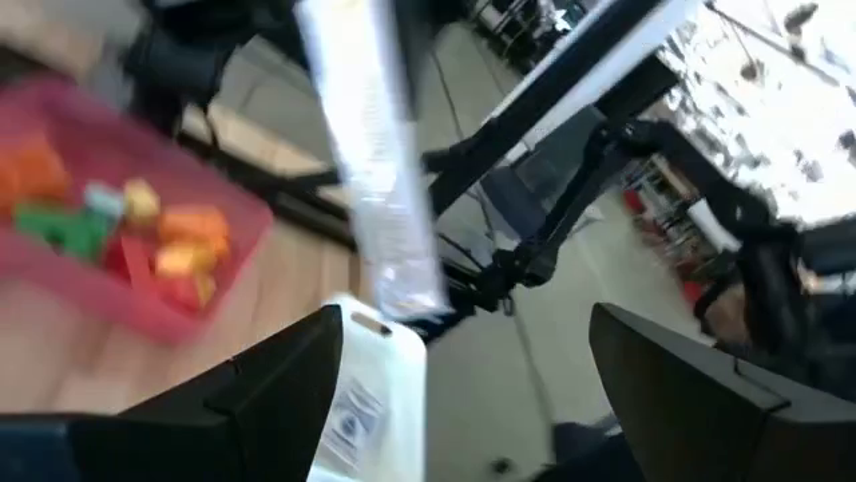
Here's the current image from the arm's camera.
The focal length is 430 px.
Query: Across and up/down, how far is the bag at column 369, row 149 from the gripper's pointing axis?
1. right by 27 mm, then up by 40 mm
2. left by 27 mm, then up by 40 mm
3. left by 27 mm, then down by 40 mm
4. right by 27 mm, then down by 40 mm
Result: 2
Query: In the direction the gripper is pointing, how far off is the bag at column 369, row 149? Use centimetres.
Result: 2.0 cm
